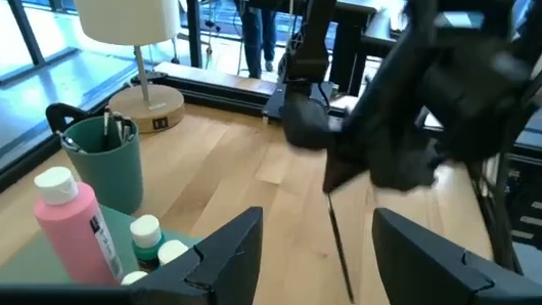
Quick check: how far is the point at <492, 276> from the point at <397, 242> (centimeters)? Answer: About 2.6 centimeters.
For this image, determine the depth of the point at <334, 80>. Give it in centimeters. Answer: About 112.8 centimeters.
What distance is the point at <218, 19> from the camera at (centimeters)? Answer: About 285.8 centimeters.
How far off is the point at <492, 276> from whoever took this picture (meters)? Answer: About 0.059 meters.
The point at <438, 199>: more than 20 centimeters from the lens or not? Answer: Yep.
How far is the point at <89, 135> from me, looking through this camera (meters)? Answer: About 0.445 meters.
